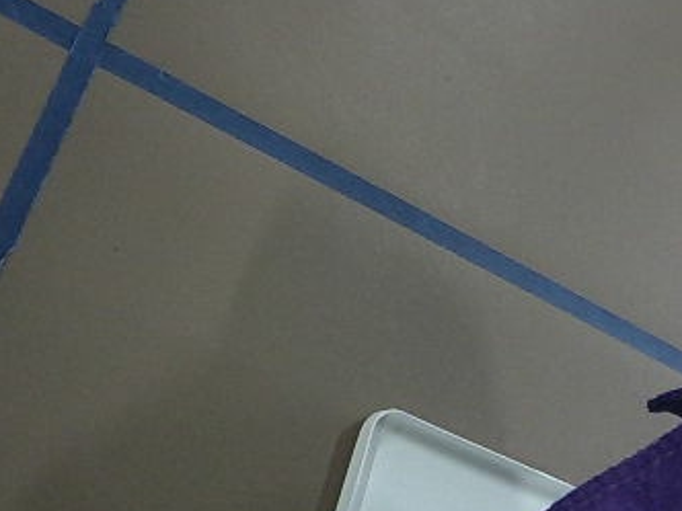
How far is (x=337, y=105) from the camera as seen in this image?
0.371 metres

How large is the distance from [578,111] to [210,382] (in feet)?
0.703

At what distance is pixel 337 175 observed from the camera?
365mm

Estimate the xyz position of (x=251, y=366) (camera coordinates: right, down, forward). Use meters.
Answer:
(-0.031, 0.039, 0.332)

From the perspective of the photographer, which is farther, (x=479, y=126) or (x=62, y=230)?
(x=479, y=126)

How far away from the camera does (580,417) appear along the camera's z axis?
39.8cm

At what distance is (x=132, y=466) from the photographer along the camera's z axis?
305 millimetres

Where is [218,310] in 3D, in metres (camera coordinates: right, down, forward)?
(-0.042, 0.019, 0.330)

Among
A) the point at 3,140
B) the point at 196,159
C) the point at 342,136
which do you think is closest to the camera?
the point at 3,140

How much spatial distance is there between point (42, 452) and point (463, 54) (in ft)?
0.768

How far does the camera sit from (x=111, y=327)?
0.310m

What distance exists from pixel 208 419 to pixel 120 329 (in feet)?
0.140

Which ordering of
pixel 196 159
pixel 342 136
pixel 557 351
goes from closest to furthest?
pixel 196 159, pixel 342 136, pixel 557 351

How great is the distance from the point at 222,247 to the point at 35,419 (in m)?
0.086

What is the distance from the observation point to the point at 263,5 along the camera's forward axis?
36.3cm

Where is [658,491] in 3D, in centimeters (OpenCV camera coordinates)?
(8.2, 6.1, 24.6)

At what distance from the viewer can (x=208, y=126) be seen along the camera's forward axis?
0.342 meters

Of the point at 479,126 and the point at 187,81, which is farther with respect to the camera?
the point at 479,126

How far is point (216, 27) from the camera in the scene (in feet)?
1.152

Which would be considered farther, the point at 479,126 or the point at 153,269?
the point at 479,126

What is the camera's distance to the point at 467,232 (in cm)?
38.9

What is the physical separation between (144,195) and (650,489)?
0.607 feet

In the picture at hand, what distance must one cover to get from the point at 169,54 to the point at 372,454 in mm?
161
